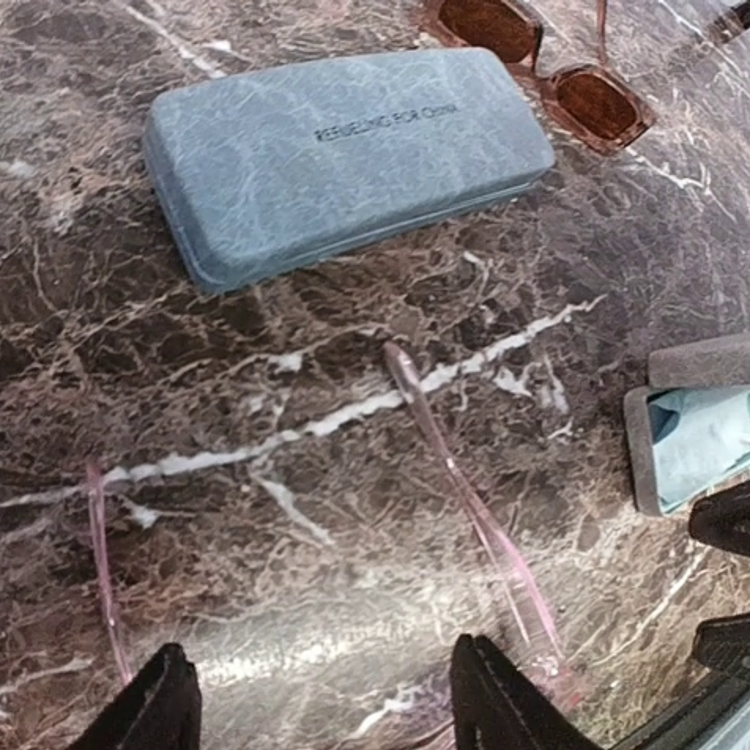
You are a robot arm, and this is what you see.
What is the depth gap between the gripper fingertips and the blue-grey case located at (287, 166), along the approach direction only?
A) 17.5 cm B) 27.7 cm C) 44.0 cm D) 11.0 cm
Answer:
D)
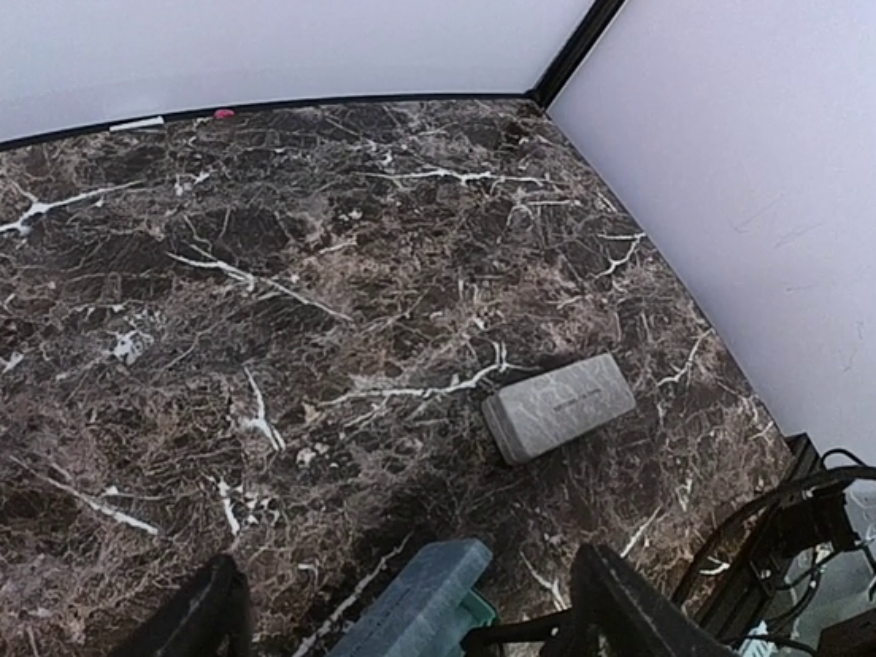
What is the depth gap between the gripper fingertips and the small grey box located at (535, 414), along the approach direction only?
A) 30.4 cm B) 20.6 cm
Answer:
A)
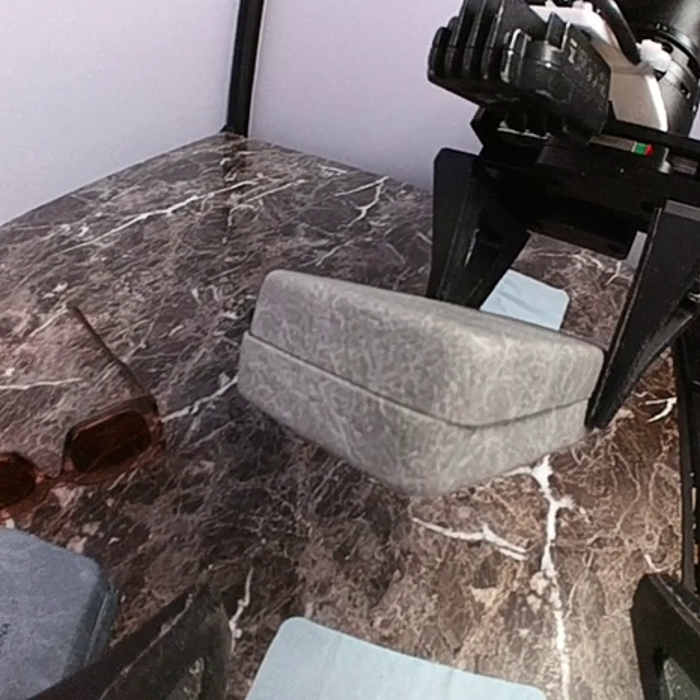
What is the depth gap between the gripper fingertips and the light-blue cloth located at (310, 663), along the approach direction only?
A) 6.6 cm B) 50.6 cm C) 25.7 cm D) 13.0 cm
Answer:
A)
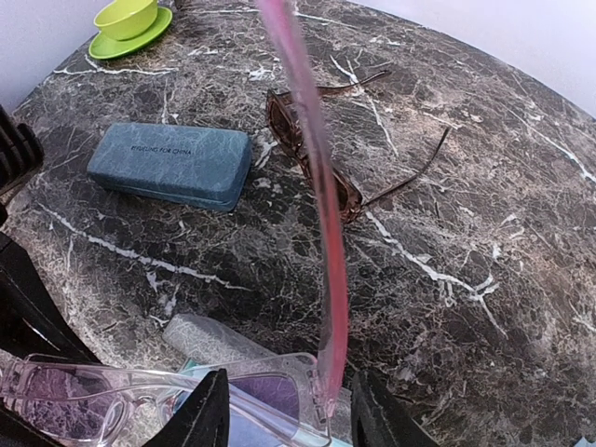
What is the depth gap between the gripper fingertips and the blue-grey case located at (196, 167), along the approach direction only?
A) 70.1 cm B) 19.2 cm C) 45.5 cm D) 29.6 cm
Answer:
B)
